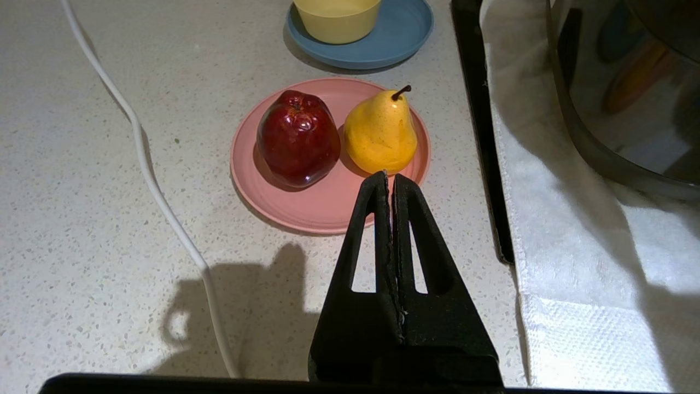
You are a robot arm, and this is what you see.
distance from camera to the white cloth near [590, 262]: 30.3 centimetres.
nearest pick (pixel [209, 158], pixel [599, 371]): Pixel [599, 371].
farther from lens, pixel [42, 122] or pixel [617, 51]: Pixel [42, 122].
